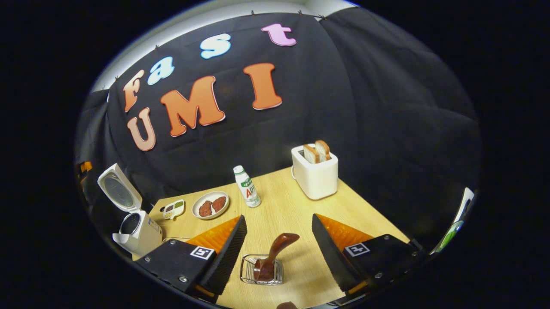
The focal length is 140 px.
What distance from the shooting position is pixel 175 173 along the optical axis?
68.1 cm

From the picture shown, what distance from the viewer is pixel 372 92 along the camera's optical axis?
1.756 ft

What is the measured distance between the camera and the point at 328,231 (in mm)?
100

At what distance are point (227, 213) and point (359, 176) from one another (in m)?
0.85

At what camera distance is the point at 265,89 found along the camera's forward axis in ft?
1.94

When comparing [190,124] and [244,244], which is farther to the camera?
[190,124]

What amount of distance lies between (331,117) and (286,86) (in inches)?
12.99

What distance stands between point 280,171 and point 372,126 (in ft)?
2.00

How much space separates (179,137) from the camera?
1.969 ft

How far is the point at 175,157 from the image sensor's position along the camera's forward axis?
0.64 meters

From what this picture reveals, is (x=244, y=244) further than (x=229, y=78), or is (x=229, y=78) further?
(x=229, y=78)

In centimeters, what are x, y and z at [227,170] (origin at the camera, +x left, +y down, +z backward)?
(26.9, 7.9, -73.6)

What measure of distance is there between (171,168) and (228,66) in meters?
0.74

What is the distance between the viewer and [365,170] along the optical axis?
0.77 meters

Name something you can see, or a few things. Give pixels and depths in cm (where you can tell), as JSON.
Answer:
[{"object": "small white bottle", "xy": [246, 186], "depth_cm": 44.6}, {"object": "wooden spoon", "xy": [275, 253]}, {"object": "round plate", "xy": [210, 205], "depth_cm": 52.7}, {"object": "small dish", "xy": [173, 209], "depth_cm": 53.8}, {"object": "chopstick holder", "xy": [262, 269]}]

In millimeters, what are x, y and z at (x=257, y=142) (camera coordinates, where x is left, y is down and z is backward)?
(96, -90, -698)

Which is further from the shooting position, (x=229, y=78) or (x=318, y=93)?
(x=318, y=93)

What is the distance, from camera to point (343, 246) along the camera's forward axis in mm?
73
